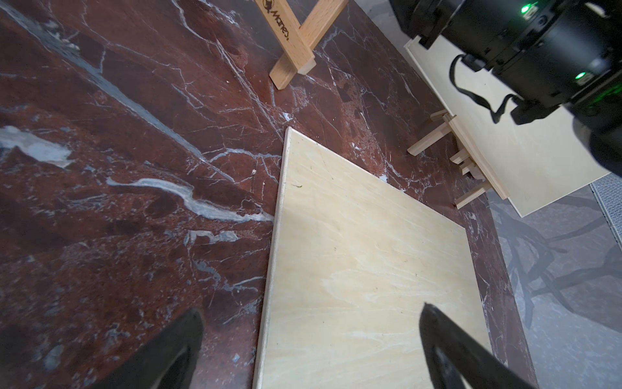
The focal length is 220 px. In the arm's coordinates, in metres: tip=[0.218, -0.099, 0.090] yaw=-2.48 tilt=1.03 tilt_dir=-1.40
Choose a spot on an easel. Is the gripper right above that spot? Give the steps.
Easel: at (299, 38)
Where the gripper would land: (236, 306)
Error right in the image ≈ 0.007 m
Error up in the image ≈ 0.203 m
Image right, in the arm's axes = (cos(yaw), sin(yaw)) = (cos(-2.48), sin(-2.48)) = (-0.789, -0.614)
Image up, in the arm's axes = (-sin(yaw), cos(yaw)) = (0.614, -0.789)
Move = error right × image right + error up × image up = 0.007 × (-0.789, -0.614) + 0.203 × (0.614, -0.789) = (0.119, -0.164) m
Goal = tip + move = (0.218, -0.099) + (0.119, -0.164) = (0.337, -0.263) m
Distance to move = √(0.119² + (-0.164)²) = 0.203 m
Lined up (within 0.02 m)? 0.203 ≥ 0.02, so no
